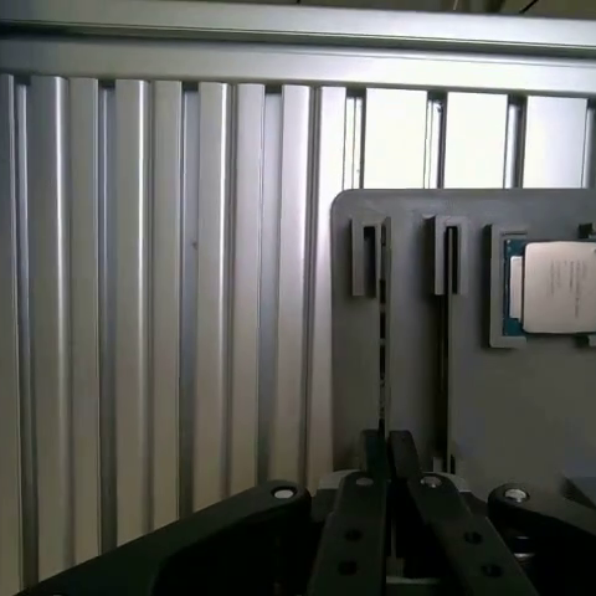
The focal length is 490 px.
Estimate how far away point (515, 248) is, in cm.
22.7
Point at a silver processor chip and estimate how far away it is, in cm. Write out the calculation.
Location: (565, 288)
Endpoints: (566, 241), (566, 333)
Size in the image = 333 - 241 = 92 px
True size: about 4.3 cm
Depth = focal length * true size / size in the image = 490 * 4.3 / 92 = 22.9 cm
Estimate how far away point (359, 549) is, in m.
0.08
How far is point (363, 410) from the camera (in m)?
0.24
